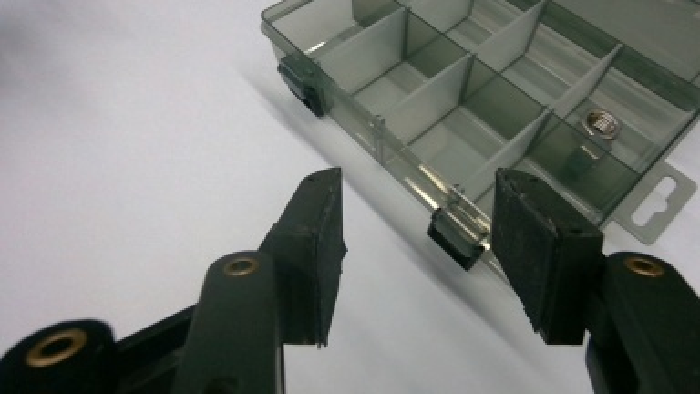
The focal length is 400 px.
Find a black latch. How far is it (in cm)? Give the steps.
Location: (452, 232)
Edges: (432, 215), (477, 260)
Apparent span = sqrt((477 - 432)^2 + (260 - 215)^2) = 64 px
Actual span ≈ 2.7 cm
Distance = focal length * actual span / apparent span = 400 * 2.7 / 64 = 16.9 cm
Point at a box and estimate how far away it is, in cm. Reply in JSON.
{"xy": [383, 152], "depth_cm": 19.7}
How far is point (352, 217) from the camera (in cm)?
20.1
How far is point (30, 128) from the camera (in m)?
0.227
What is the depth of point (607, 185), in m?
0.183
